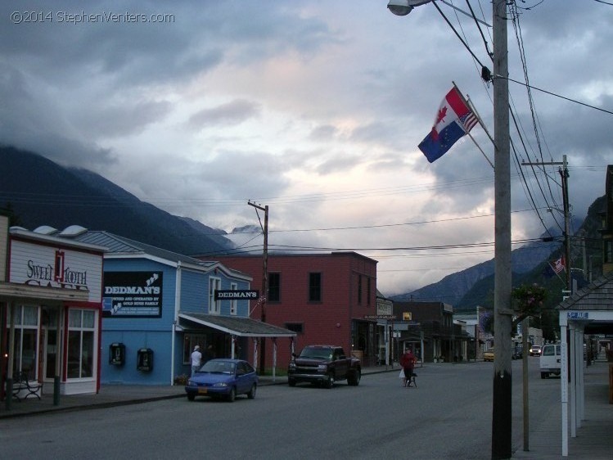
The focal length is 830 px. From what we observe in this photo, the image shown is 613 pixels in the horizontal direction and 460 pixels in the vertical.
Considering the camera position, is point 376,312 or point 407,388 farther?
point 376,312

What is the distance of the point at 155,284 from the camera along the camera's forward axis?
3782 cm

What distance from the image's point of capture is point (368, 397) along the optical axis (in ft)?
99.9

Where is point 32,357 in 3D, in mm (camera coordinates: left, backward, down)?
(8836, -26754, 4102)

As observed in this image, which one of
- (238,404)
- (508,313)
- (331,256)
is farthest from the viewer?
(331,256)

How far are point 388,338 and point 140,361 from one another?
36.3 m

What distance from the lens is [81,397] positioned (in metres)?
27.5

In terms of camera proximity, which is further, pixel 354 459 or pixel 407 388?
pixel 407 388

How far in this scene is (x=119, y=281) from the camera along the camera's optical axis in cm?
3822

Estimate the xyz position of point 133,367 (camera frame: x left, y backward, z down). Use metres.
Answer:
(7.78, -37.41, 6.18)

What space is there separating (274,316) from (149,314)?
24110 millimetres

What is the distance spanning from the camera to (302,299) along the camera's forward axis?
60750 millimetres

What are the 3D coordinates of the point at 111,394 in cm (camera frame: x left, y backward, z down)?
(700, -2985, 590)

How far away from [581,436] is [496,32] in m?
8.66

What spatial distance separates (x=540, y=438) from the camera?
56.9 feet

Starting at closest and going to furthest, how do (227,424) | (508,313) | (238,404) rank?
1. (508,313)
2. (227,424)
3. (238,404)

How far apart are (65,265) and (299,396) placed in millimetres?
9741

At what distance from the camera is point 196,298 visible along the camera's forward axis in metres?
39.7

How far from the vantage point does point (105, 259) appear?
38192 millimetres

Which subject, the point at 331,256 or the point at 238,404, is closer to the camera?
the point at 238,404

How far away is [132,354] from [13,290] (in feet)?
50.6

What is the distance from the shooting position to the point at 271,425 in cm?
1964

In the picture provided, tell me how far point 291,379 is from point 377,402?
33.0ft
